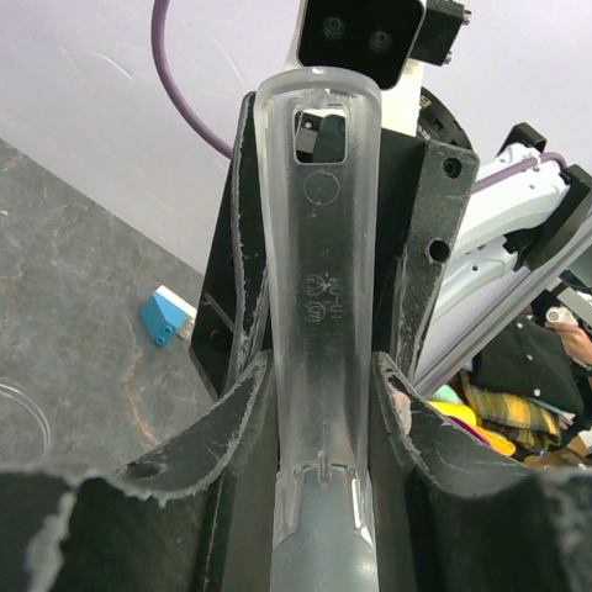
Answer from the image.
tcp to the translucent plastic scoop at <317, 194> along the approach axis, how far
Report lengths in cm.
1.3 cm
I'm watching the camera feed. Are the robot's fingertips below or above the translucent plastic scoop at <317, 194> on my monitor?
Below
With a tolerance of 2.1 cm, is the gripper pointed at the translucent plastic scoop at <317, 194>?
No
